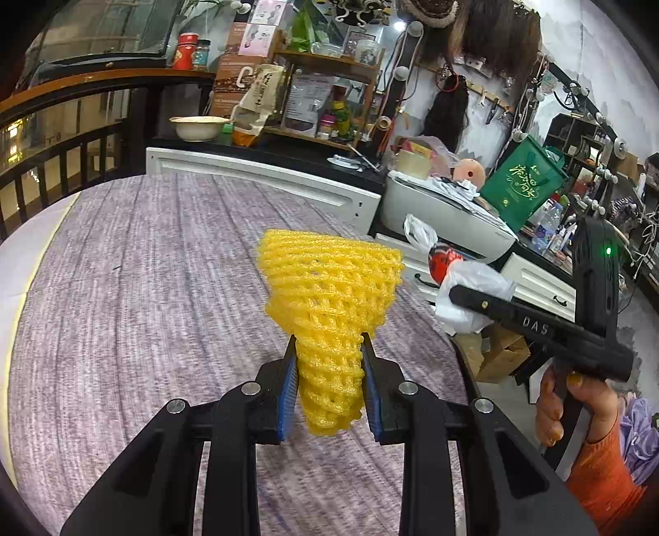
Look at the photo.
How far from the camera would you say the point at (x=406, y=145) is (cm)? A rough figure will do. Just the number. 73
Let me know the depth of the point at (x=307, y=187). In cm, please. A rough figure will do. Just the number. 65
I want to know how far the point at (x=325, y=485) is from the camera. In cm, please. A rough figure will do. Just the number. 13
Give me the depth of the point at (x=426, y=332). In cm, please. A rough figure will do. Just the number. 28
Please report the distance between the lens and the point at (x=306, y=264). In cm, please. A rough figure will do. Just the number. 11
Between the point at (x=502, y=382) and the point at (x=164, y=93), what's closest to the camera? point at (x=164, y=93)
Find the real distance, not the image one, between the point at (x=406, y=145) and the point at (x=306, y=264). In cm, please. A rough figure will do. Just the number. 80
